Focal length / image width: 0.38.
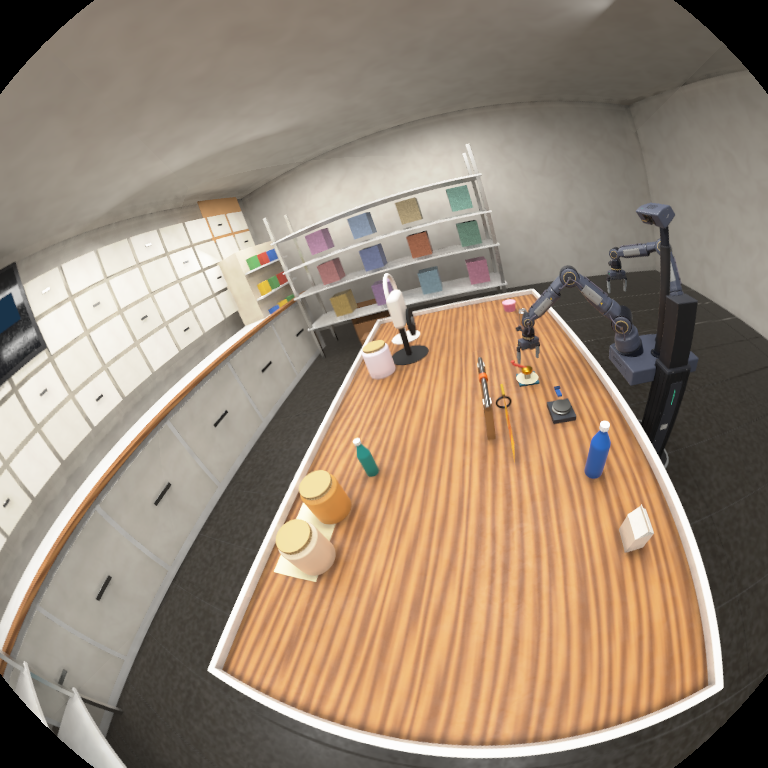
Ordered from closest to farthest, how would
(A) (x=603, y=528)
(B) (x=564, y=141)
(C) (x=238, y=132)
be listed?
(A) (x=603, y=528)
(C) (x=238, y=132)
(B) (x=564, y=141)

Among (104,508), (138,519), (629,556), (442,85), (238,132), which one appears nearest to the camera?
(629,556)

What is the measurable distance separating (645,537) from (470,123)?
224.66 inches

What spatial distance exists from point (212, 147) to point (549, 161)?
5.18 metres

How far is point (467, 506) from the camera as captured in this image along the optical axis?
941 mm

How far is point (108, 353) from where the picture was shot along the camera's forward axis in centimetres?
207.5

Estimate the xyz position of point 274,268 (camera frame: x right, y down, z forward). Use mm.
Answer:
(-1903, -2007, 4523)

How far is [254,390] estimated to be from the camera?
338.9 centimetres

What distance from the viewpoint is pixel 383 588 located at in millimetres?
769

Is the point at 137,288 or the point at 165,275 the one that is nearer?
the point at 137,288

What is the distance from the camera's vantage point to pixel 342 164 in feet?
13.78

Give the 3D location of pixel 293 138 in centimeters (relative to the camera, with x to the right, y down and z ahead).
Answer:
(-129.1, -350.2, 294.9)

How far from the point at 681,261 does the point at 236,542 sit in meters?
7.60

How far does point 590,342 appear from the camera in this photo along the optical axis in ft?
9.03

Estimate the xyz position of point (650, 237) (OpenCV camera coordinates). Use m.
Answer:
(5.347, -2.939, 3.511)

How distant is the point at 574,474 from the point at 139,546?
9.917 ft

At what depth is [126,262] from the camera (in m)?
2.25

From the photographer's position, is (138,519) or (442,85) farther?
(442,85)

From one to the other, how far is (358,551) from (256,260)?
4345 mm

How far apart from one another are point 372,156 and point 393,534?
5535 mm

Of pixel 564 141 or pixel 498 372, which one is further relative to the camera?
pixel 564 141

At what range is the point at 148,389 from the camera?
2.88 meters

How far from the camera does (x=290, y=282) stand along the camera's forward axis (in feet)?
13.48
